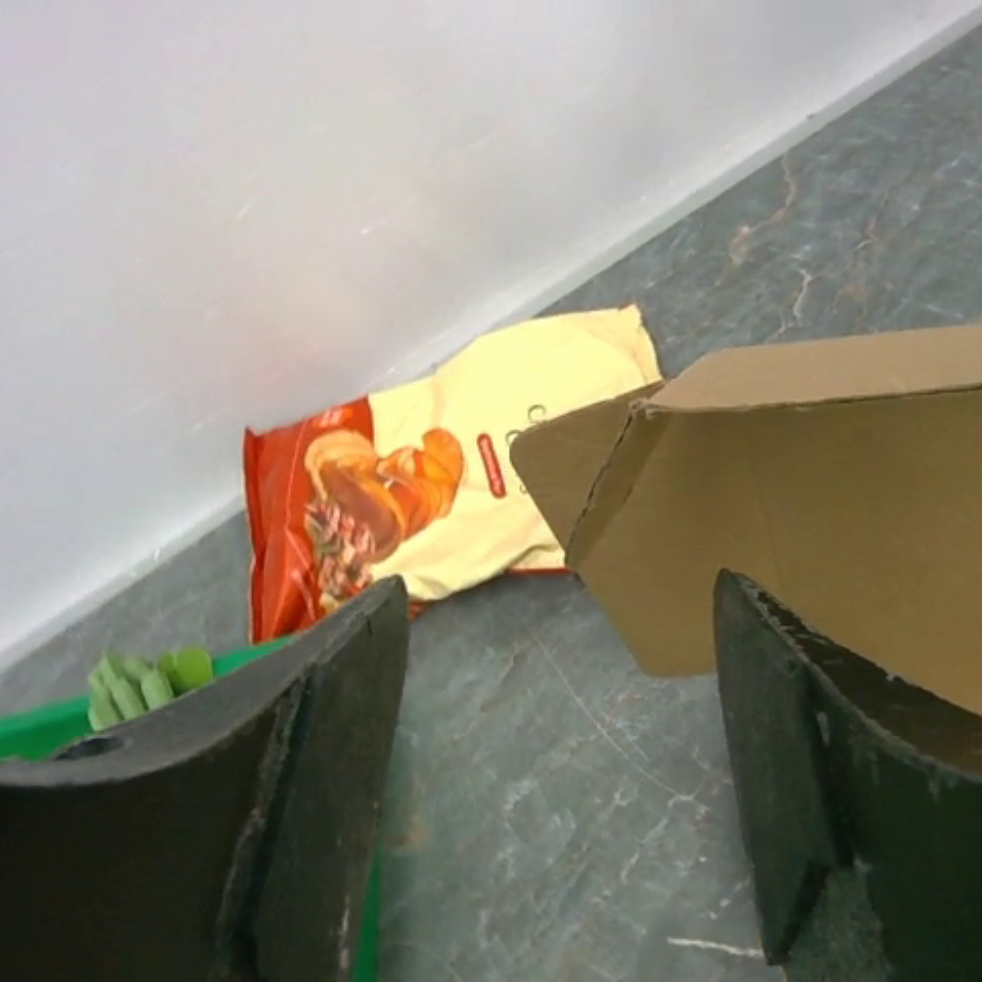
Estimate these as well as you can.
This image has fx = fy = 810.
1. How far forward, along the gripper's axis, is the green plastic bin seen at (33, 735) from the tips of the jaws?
About 9.5 centimetres along the axis.
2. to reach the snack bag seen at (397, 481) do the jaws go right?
No
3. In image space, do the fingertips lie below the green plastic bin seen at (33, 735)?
No.
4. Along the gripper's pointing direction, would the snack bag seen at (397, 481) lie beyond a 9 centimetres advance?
Yes
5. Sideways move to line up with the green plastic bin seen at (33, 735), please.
It's 28.3 centimetres to the left.
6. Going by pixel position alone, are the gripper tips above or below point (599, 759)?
In the photo, the gripper tips are above point (599, 759).
